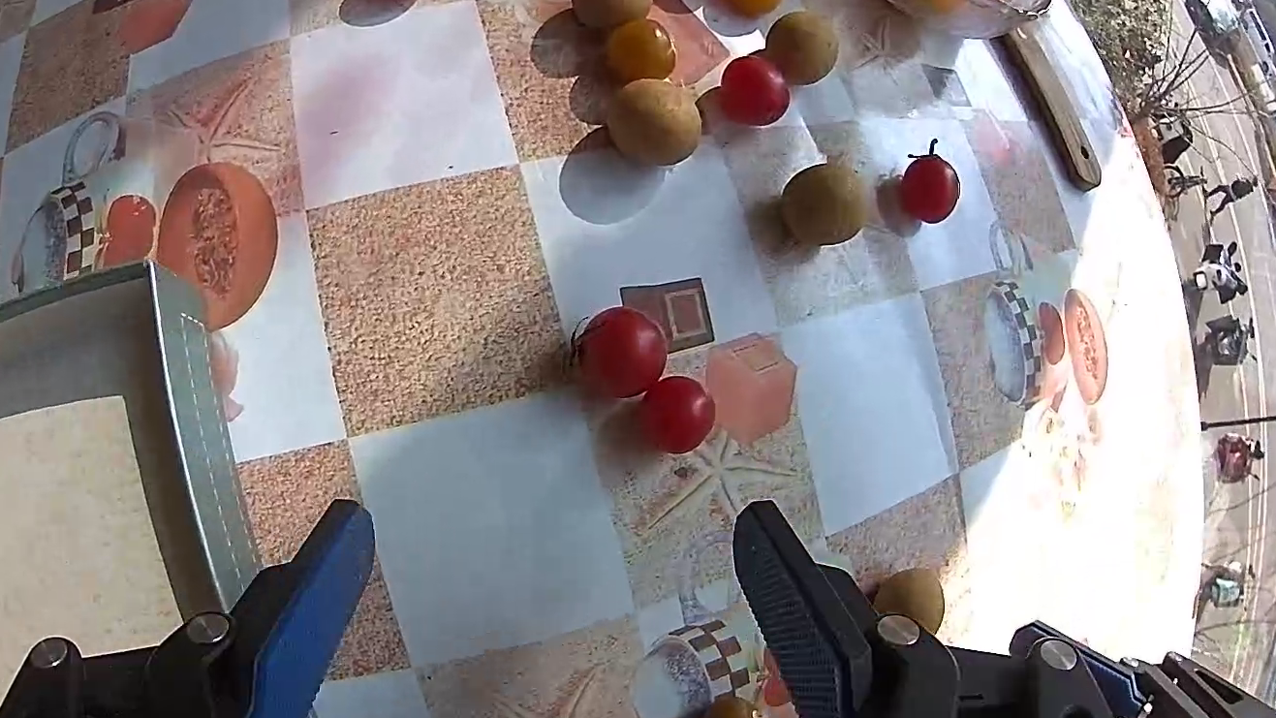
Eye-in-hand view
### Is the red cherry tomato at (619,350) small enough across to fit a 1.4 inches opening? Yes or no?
Yes.

